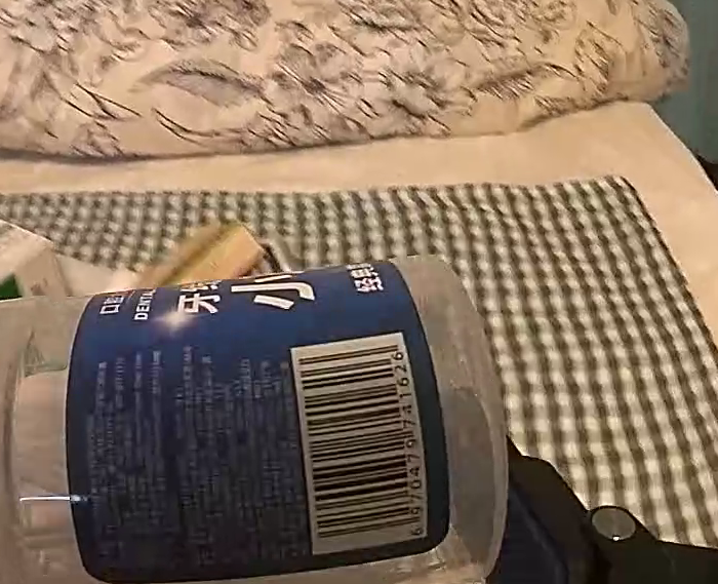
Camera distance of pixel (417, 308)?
It's roughly 0.097 metres from the lens.
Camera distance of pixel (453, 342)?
It's roughly 0.095 metres from the lens.
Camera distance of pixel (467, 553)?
It's roughly 0.089 metres from the lens.
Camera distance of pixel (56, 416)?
It's roughly 0.080 metres from the lens.
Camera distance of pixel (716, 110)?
It's roughly 1.562 metres from the lens.
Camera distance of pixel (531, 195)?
It's roughly 0.600 metres from the lens.
